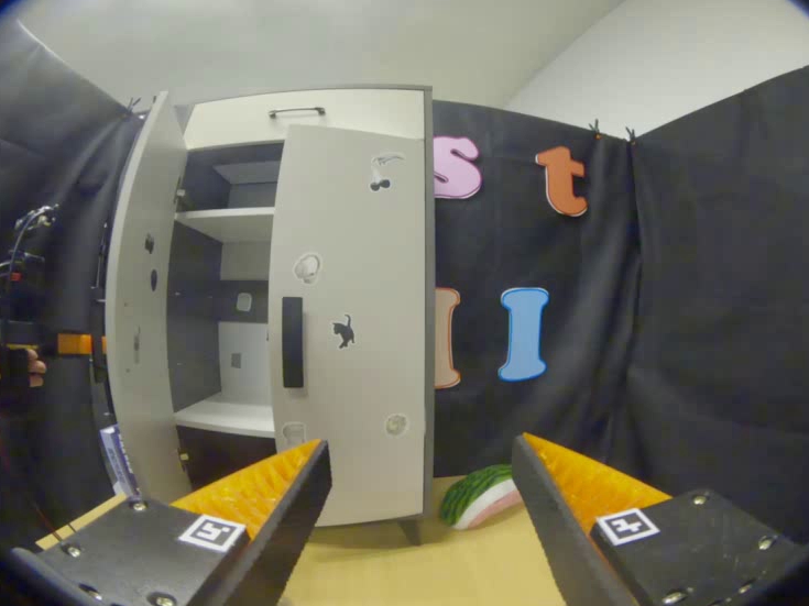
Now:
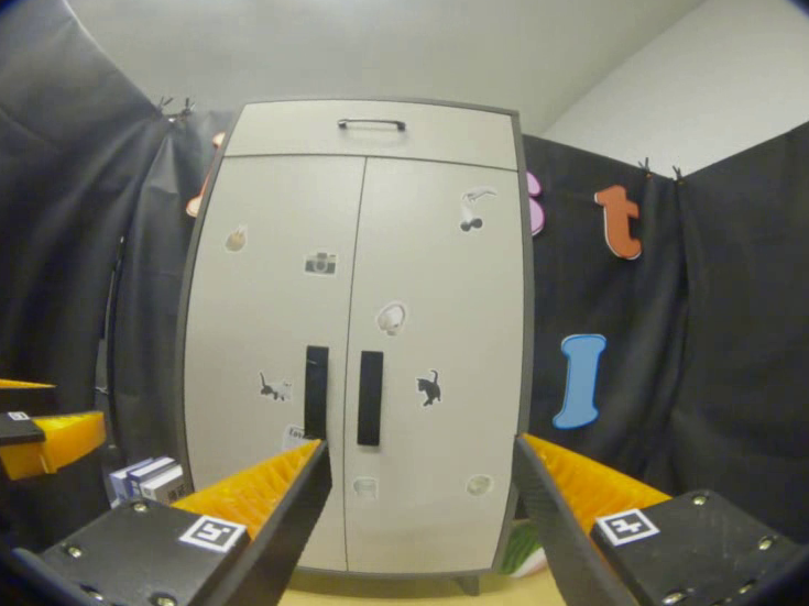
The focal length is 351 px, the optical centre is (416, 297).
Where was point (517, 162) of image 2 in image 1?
[425, 130]
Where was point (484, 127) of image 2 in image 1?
[397, 102]
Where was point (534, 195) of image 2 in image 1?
[471, 159]
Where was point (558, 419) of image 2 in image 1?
[503, 371]
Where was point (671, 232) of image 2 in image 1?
[622, 190]
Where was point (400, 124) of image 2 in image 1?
[320, 110]
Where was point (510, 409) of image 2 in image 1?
[417, 349]
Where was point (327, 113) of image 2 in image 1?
[260, 106]
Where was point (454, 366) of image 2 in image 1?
[365, 311]
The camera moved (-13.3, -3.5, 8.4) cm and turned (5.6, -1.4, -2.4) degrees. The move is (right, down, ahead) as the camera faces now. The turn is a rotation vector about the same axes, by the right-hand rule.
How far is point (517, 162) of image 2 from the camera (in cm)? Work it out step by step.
In image 1: (425, 130)
Lens distortion: too large to triangulate
Depth by eye ≈ 58.1 cm
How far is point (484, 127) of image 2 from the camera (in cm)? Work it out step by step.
In image 1: (397, 102)
Lens distortion: too large to triangulate
Depth by eye ≈ 59.2 cm
